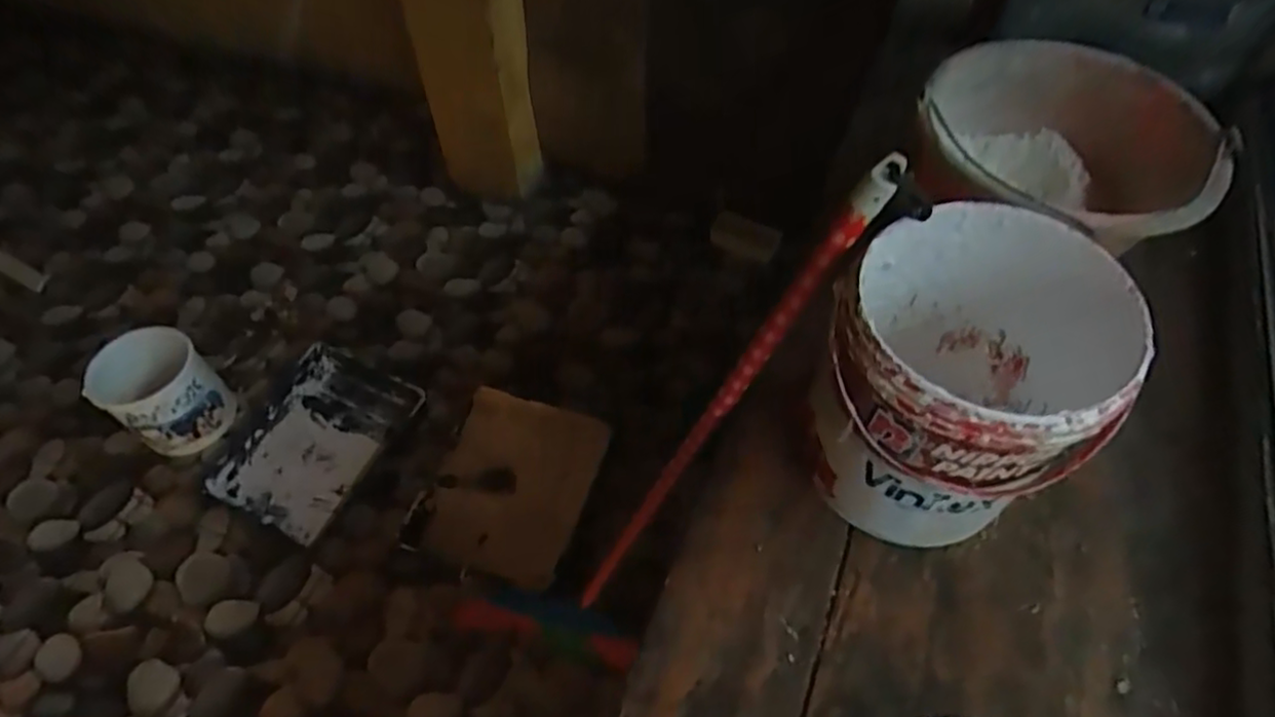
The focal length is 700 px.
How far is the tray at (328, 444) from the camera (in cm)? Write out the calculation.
Opposite edges: (371, 368), (255, 515)
True span ≈ 37.1 cm
Apparent span = √((371 − 255)² + (515 − 368)²) = 187 px
Depth = focal length × true span / apparent span = 700 × 37.1 / 187 = 138.9 cm
